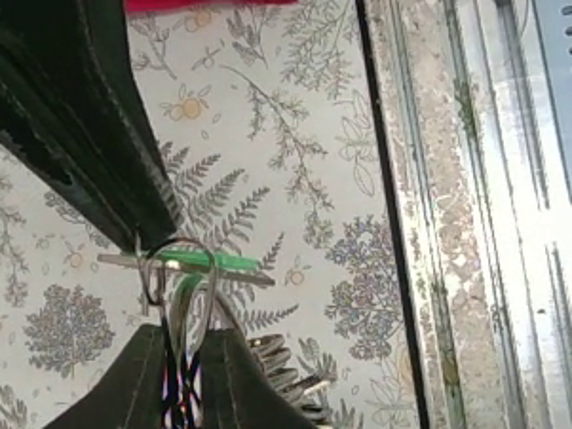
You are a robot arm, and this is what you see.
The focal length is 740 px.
point (373, 118) depth value - 0.441 meters.
point (445, 304) depth from viewpoint - 0.421 meters.
point (61, 281) depth (from camera) - 0.463 meters.
point (31, 316) distance to camera - 0.464 meters.
point (143, 243) z distance from camera - 0.132 meters.
distance between point (373, 118) and point (61, 281) - 0.219 meters.
measured depth of point (557, 238) - 0.411 meters.
